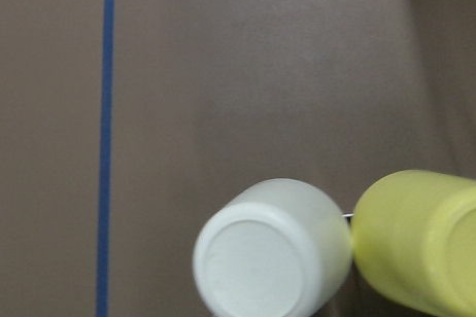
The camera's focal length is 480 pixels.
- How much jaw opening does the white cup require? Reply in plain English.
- My estimate is 2.3 inches.
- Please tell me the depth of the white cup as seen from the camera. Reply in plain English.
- Its depth is about 8.0 inches.
